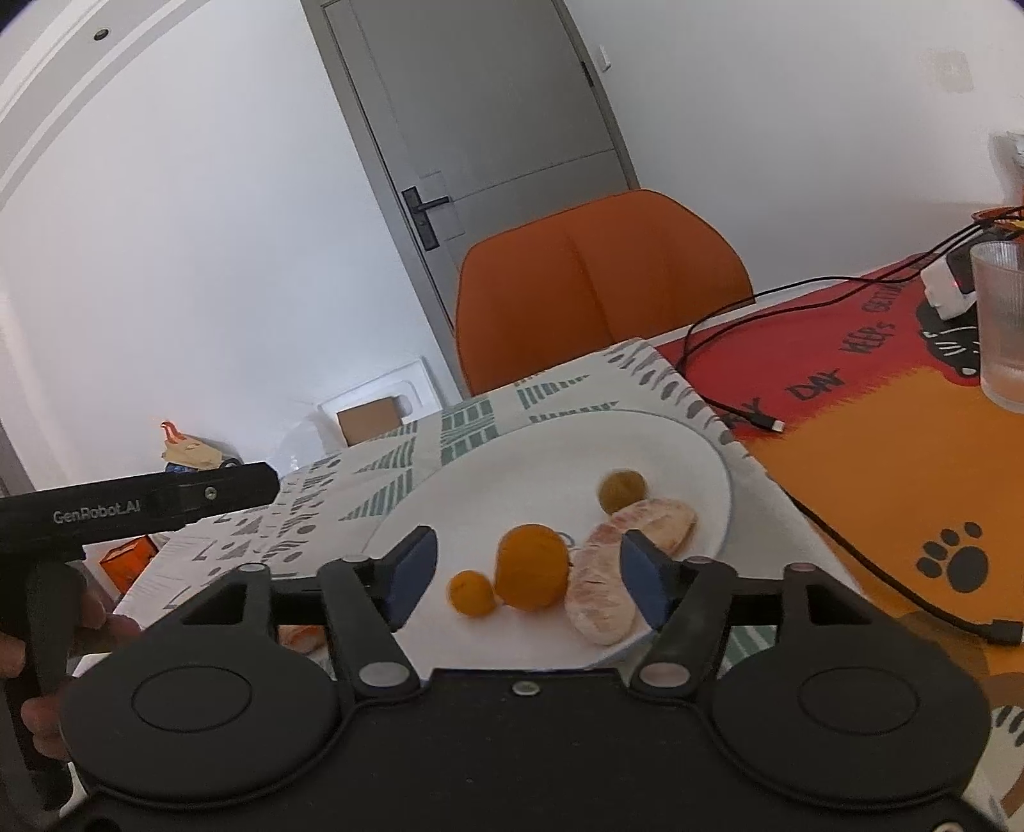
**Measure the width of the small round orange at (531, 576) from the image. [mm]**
35 mm

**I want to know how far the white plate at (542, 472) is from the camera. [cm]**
31.2 cm

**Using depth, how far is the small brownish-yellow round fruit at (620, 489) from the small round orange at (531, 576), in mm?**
71 mm

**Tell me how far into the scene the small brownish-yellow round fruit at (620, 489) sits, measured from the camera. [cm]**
25.6 cm

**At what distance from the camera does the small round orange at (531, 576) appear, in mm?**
219 mm

